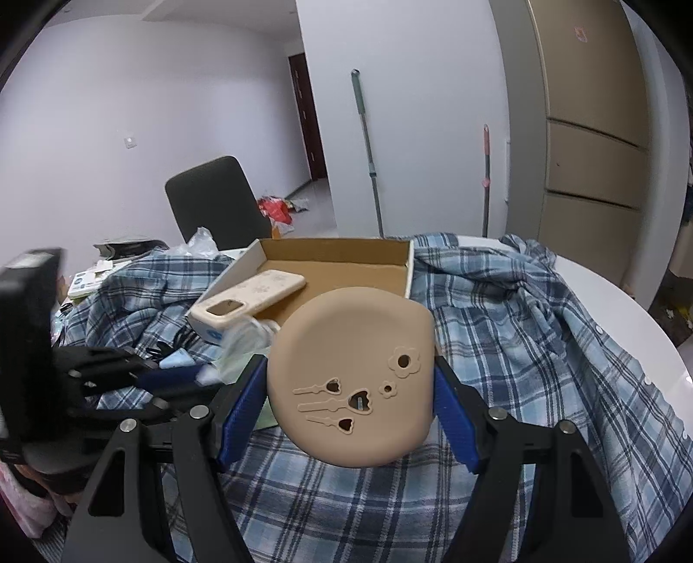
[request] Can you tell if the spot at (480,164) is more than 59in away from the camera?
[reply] no
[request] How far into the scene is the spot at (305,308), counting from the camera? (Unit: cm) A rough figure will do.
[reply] That's 11cm.
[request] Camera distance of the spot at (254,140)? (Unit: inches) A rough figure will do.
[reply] Its depth is about 100in.
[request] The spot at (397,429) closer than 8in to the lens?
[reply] yes
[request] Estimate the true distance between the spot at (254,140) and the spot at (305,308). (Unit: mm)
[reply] Around 3135mm, point to point.
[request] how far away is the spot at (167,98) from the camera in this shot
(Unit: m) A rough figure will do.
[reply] 1.32m or so.
